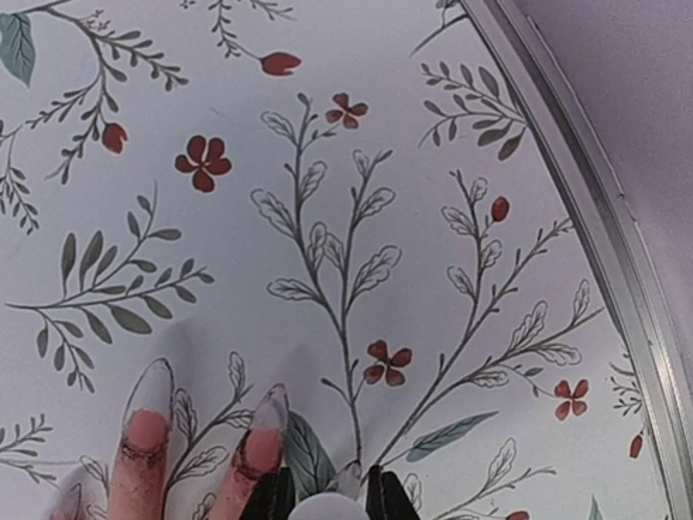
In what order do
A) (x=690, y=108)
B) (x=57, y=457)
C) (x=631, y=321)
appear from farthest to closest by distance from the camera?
(x=631, y=321) > (x=690, y=108) > (x=57, y=457)

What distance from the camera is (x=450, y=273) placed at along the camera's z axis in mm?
139

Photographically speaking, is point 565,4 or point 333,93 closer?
point 333,93

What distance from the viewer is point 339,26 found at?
145 mm

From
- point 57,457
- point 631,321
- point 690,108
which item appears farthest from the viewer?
point 631,321

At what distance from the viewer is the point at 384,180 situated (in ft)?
0.46

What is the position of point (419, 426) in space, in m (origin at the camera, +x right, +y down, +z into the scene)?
(0.022, 0.048, 0.134)

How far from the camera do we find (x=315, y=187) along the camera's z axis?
13.8 cm

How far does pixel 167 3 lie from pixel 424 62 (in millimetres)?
90

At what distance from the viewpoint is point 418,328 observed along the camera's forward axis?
13.7 cm

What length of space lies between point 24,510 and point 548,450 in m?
0.17

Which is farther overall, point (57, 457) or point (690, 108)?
point (690, 108)

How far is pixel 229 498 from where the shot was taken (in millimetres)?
109

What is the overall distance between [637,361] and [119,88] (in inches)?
8.28

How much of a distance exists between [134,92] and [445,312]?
11.8 centimetres

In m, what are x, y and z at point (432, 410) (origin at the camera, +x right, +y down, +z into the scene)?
(0.025, 0.044, 0.134)

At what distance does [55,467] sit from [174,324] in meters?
0.06

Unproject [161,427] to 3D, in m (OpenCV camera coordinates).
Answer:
(-0.046, 0.043, 0.111)

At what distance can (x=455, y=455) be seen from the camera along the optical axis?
13.4cm

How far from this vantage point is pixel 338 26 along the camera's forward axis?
0.476 feet

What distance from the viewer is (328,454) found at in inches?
5.12

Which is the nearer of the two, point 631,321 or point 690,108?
point 690,108

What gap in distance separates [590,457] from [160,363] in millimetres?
137
